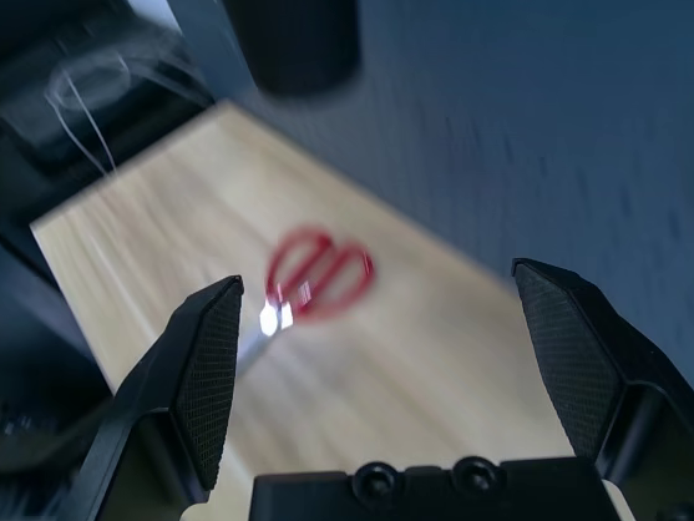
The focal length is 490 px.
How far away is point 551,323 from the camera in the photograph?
0.111 meters

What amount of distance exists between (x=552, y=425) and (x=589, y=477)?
0.292m

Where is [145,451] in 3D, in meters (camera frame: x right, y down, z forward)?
(-0.032, 0.030, 0.077)

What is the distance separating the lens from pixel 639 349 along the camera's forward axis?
0.289 ft

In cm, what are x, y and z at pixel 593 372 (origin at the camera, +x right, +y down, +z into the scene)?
(4.6, 2.1, 9.0)

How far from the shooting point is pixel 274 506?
64mm

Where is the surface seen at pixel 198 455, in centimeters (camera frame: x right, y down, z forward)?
(-2.6, 3.5, 8.7)

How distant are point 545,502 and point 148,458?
0.059 m

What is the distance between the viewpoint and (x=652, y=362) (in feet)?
0.280

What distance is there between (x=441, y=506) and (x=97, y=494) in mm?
46

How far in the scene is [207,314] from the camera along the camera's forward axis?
0.333 feet

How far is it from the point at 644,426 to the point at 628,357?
1.2cm

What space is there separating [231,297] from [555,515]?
0.081m

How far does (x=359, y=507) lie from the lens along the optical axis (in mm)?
63

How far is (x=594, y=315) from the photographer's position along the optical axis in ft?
0.319

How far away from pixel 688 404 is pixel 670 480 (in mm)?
12

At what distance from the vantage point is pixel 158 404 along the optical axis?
0.256 ft

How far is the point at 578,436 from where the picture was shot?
98mm
